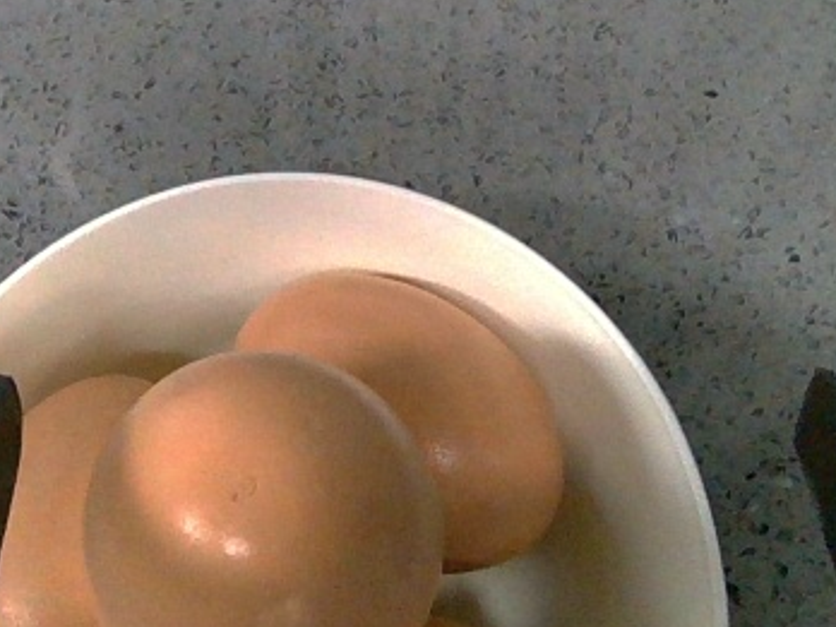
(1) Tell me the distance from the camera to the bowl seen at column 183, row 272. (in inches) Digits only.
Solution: 6
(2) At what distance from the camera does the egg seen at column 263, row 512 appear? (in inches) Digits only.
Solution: 4
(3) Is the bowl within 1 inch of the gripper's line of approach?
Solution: No.
